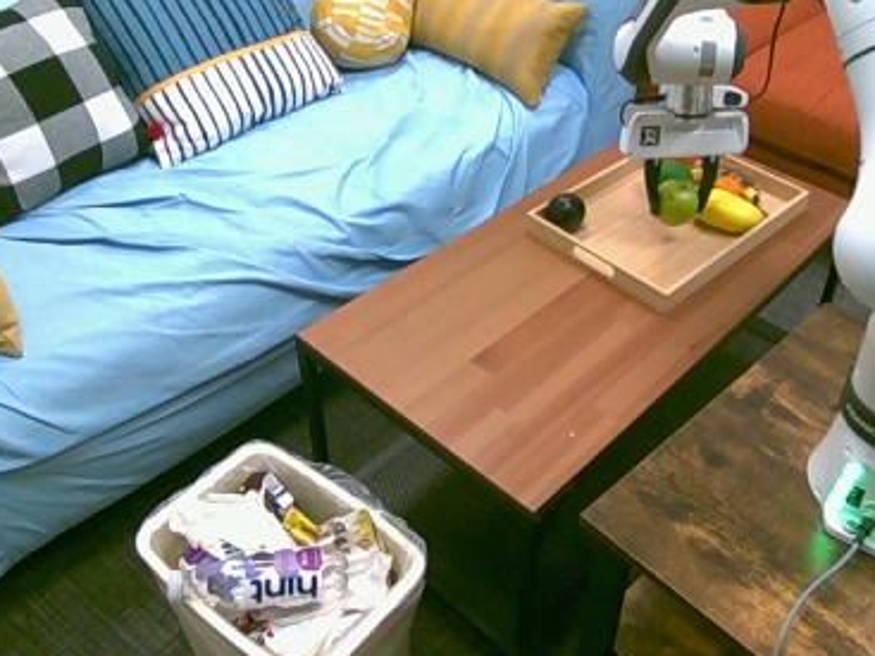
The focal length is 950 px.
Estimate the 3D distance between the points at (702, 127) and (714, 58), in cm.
18.0
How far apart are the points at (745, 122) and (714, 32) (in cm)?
21.5
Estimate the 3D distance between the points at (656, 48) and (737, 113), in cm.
24.8
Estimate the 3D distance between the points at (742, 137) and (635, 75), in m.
0.261
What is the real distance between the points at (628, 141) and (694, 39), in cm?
20.6
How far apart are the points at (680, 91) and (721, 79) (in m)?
0.096
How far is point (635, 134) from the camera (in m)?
1.420
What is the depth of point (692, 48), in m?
1.274
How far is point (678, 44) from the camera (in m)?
1.272
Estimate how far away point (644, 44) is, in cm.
124.4
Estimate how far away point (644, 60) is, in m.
1.268
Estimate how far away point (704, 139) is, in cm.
144.5
